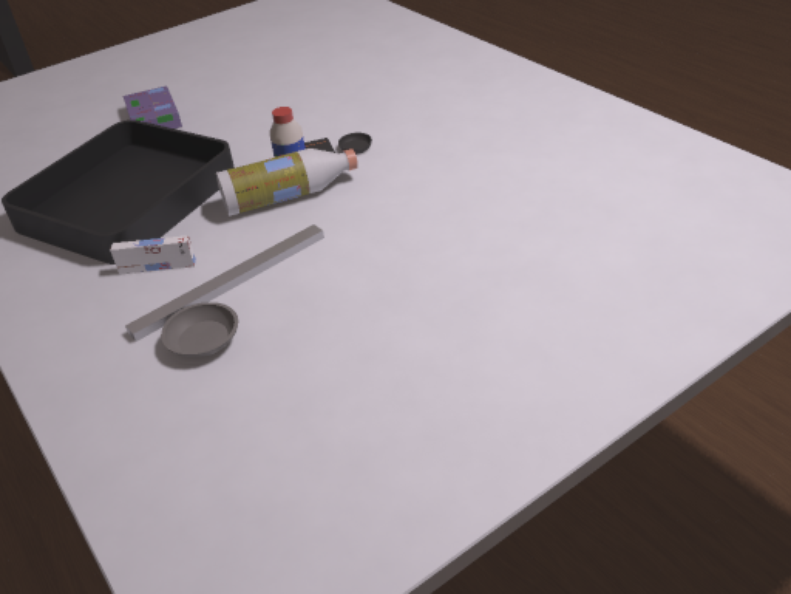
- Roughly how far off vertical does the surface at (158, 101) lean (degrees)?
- Approximately 90°.
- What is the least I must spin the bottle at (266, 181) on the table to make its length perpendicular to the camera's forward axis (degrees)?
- Approximately 22°.
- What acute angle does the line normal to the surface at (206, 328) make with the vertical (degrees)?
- Approximately 2°.
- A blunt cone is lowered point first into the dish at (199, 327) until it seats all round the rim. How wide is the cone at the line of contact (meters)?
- Approximately 0.08 m.
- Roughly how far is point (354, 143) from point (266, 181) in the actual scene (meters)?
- Approximately 0.21 m.
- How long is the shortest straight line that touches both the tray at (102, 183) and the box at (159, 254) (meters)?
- Approximately 0.01 m.
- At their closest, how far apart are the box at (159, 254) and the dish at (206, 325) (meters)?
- Approximately 0.10 m.
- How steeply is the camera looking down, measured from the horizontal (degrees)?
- Approximately 40°.
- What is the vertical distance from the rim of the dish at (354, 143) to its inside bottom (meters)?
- Approximately 0.01 m.
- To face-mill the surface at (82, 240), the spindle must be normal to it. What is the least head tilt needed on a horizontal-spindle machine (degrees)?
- Approximately 1°.
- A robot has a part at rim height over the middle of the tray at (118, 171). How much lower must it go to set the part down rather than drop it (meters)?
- Approximately 0.04 m.
